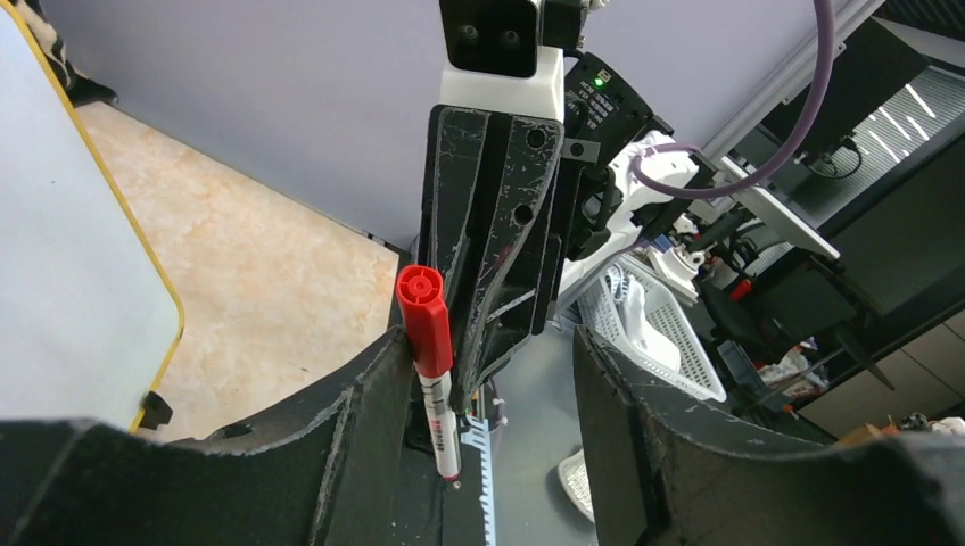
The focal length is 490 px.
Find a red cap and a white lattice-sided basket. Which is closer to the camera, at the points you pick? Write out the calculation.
Red cap: at (420, 279), depth ≈ 12.7 cm
White lattice-sided basket: at (694, 380), depth ≈ 94.6 cm
Depths: 12.7 < 94.6
Closer: red cap
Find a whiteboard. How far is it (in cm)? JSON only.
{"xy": [89, 300], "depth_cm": 33.2}
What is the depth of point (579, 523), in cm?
60.7
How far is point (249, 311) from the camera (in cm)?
53.9
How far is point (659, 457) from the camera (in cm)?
6.9
